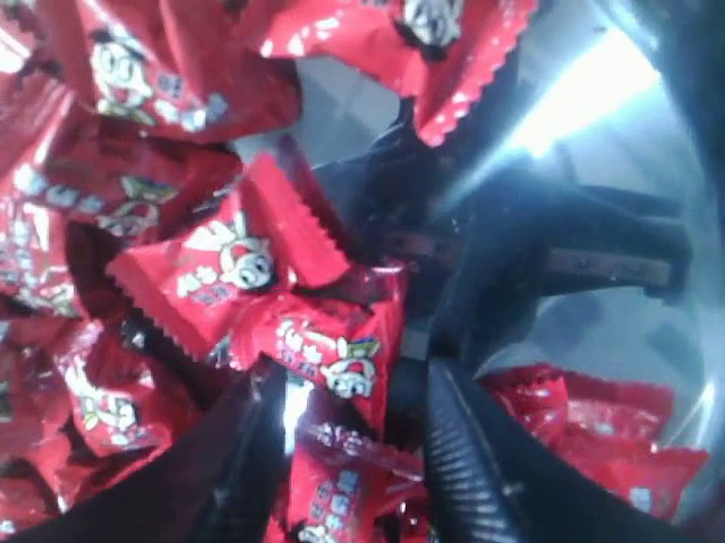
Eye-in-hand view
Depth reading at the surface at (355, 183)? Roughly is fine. approx. 116 mm
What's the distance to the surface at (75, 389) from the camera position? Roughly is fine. approx. 120 mm
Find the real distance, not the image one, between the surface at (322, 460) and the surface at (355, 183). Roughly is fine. approx. 59 mm
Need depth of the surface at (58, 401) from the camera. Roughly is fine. approx. 127 mm
